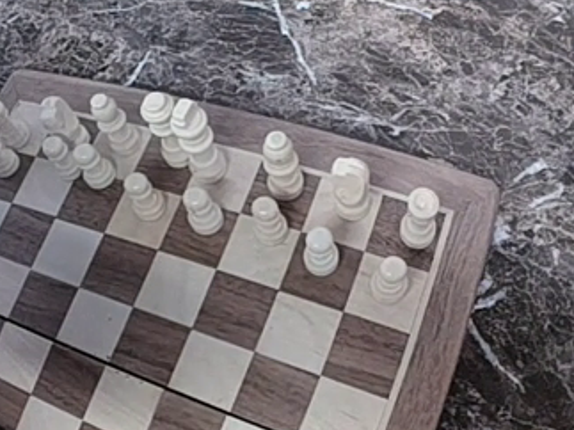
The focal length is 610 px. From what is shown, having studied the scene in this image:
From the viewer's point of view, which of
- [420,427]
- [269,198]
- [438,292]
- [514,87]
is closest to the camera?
[420,427]

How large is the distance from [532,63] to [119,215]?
0.824 ft

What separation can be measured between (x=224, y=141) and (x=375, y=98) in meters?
0.091

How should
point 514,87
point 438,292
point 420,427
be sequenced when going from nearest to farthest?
point 420,427, point 438,292, point 514,87

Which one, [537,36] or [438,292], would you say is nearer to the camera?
[438,292]

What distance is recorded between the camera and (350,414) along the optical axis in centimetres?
24.5

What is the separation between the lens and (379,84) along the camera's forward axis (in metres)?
0.341

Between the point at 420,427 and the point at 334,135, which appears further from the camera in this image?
the point at 334,135

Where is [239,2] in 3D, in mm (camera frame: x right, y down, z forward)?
(-27, -137, 378)

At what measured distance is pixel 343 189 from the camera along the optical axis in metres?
0.258

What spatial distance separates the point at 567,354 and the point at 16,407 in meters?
0.267

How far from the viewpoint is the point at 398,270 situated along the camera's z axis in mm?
244

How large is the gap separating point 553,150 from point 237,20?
0.665 feet

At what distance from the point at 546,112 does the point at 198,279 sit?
0.214 m

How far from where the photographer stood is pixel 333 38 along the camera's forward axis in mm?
358

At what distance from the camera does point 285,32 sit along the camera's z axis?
363 mm

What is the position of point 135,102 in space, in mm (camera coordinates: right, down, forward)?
(-81, -63, 323)

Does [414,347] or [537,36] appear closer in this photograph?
[414,347]

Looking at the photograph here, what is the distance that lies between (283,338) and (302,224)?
2.14 inches

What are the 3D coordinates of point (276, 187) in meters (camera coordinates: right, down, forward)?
(-0.005, -0.012, 0.279)

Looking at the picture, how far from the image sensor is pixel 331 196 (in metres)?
0.288

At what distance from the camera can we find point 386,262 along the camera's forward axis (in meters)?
0.247

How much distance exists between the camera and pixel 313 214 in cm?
28.5
